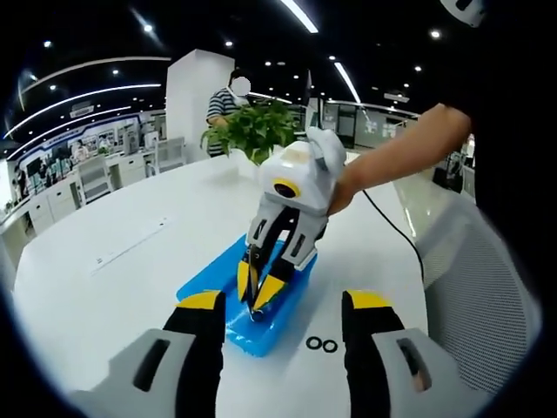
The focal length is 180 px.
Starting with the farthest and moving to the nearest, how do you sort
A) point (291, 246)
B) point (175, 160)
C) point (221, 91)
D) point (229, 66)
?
point (229, 66)
point (175, 160)
point (221, 91)
point (291, 246)

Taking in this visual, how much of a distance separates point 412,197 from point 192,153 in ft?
13.306

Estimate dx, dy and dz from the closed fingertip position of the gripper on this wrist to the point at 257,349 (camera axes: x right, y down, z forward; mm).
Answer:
(-27, 72, 19)

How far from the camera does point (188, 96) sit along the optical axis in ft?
7.968

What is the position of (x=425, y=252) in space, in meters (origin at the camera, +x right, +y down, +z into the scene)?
(0.331, 0.100, 0.323)

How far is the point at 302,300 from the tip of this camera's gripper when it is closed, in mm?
146

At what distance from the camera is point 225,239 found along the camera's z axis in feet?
1.208

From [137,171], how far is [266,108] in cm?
222.4

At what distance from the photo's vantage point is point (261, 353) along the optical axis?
0.494 ft

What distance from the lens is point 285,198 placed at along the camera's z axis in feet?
0.633

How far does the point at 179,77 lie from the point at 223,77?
2.873ft

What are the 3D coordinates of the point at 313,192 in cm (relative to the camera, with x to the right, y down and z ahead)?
(2.8, -1.6, 16.4)

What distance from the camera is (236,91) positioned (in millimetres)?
1339

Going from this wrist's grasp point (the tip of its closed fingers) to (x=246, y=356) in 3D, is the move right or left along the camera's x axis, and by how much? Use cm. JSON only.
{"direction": "left", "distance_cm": 4.5}

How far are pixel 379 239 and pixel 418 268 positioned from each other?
11.7cm

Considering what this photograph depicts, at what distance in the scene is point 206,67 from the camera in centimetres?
237.1

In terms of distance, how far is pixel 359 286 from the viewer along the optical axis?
0.260 meters

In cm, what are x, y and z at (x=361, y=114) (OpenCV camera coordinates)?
(251.8, -302.9, 489.6)

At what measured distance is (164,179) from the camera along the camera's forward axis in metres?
0.772

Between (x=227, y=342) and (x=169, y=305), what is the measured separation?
109mm

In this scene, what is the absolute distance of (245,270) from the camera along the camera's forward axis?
195mm

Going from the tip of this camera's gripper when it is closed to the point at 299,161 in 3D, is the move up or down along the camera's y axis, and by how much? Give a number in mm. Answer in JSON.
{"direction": "up", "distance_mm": 101}

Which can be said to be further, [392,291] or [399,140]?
[392,291]

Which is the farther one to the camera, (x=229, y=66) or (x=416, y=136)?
(x=229, y=66)

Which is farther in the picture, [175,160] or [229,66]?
[229,66]

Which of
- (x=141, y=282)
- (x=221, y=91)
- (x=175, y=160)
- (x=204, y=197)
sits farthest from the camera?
(x=175, y=160)

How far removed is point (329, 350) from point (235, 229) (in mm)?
316
